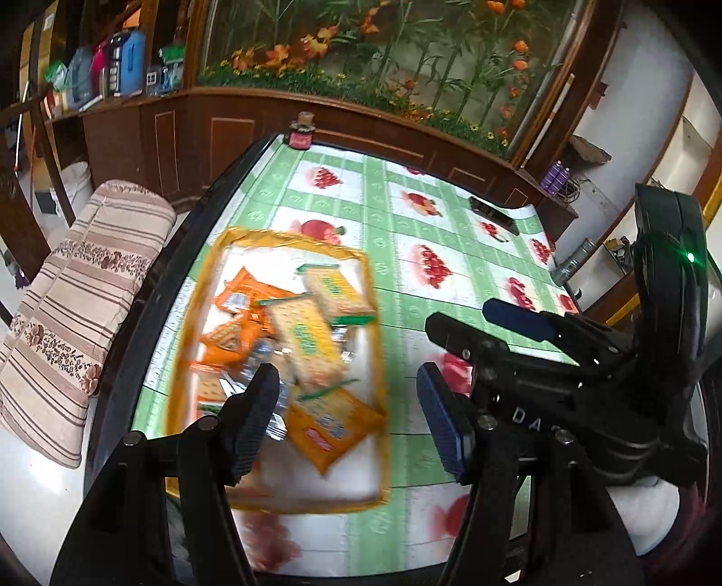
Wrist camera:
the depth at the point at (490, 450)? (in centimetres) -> The distance from the camera to the point at (490, 450) is 6.1 centimeters.
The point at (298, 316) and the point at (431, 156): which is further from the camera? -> For the point at (298, 316) versus the point at (431, 156), the deeper object is the point at (431, 156).
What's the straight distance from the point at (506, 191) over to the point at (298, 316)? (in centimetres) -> In the real scene, the point at (506, 191) and the point at (298, 316) are separated by 165.5 centimeters, point to point.
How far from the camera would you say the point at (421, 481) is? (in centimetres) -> The estimated depth of the point at (421, 481) from the camera is 22.9 centimeters.
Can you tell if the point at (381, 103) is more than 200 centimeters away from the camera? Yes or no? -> no
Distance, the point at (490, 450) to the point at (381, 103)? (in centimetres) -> The straight-line distance between the point at (490, 450) and the point at (381, 103) is 141.4 centimeters.
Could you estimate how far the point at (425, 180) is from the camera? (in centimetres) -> The depth of the point at (425, 180) is 65.5 centimeters.
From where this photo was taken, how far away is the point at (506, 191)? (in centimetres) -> The range from the camera to the point at (506, 191) is 139.6 centimeters.
